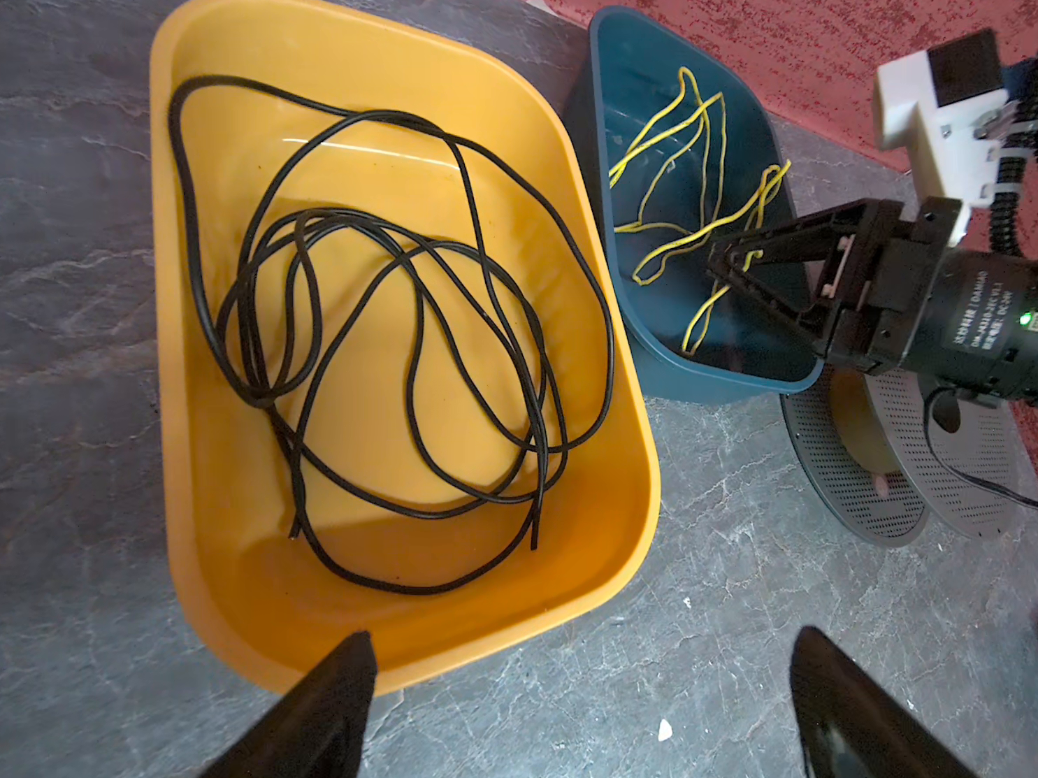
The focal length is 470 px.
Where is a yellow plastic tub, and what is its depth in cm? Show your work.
Position in the image: (282, 598)
Edge pixels: (390, 22), (421, 679)
Size in pixels = √((421 - 390)² + (679 - 22)²) = 658 px
True size ≈ 24.7 cm
Depth = focal length × true size / size in pixels = 470 × 24.7 / 658 = 17.6 cm
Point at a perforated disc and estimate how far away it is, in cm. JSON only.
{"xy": [888, 520], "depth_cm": 38.5}
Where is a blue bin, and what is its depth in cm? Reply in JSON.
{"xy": [637, 66], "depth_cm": 34.3}
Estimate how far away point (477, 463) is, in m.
0.230
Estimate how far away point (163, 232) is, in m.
0.140
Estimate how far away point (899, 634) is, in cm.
35.2
